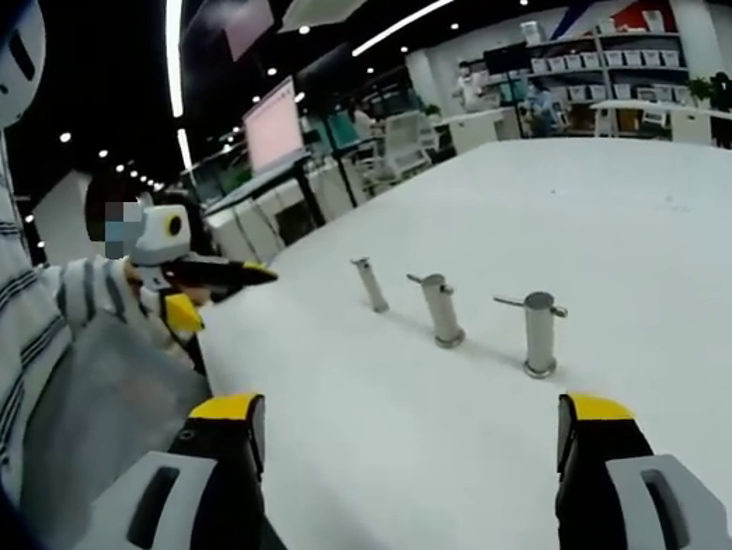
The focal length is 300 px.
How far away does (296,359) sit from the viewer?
0.307 m

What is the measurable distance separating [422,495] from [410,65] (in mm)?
6934

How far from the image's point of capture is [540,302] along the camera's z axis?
15.8 centimetres

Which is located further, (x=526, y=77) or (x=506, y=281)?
(x=526, y=77)

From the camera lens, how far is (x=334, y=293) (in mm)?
405

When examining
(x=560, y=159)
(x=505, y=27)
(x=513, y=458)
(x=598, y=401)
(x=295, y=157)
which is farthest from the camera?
(x=505, y=27)

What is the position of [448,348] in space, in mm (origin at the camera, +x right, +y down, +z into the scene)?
(69, 64, 243)

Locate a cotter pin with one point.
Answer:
(508, 300)

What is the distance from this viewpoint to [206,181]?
15.544 feet

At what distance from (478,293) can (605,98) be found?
498.9 cm

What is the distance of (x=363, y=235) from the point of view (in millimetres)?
566

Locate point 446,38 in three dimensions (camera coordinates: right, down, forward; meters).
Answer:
(1.426, -4.664, 4.334)

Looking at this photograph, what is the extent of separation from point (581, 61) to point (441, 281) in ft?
17.028

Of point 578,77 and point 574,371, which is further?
point 578,77

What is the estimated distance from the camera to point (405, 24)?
3.765 m

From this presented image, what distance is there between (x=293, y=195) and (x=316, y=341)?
75.38 inches

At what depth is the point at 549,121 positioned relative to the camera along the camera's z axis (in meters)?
3.107

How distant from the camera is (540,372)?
180 millimetres
